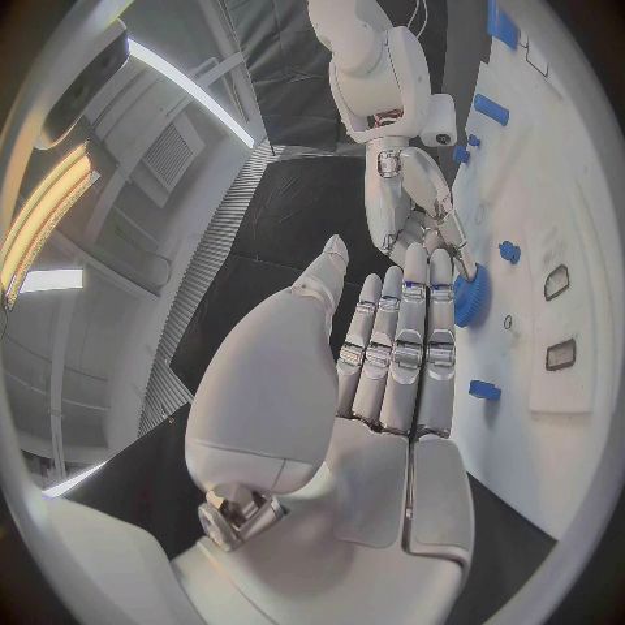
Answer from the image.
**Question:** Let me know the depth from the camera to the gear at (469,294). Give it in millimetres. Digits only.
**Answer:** 158

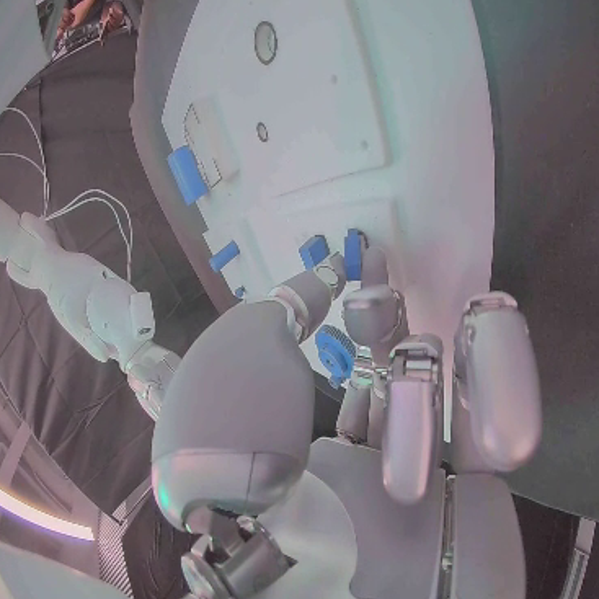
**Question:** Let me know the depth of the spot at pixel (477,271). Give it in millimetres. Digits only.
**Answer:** 95

